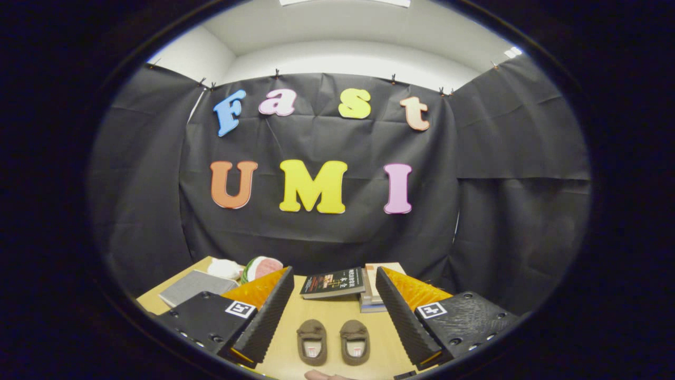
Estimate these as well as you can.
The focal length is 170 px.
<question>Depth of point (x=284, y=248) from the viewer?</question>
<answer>It's roughly 84.4 centimeters from the lens.</answer>
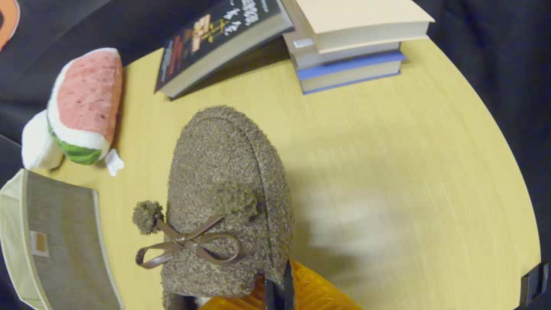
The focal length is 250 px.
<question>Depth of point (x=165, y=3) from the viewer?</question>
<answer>It's roughly 46.0 centimeters from the lens.</answer>
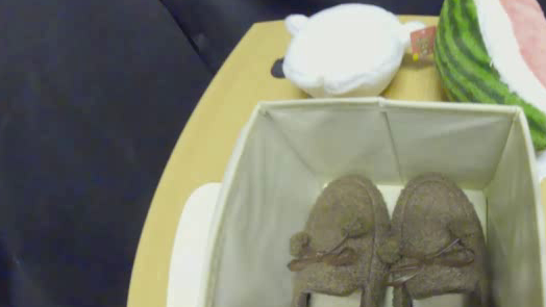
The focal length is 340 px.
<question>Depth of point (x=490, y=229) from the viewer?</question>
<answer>It's roughly 23.4 centimeters from the lens.</answer>
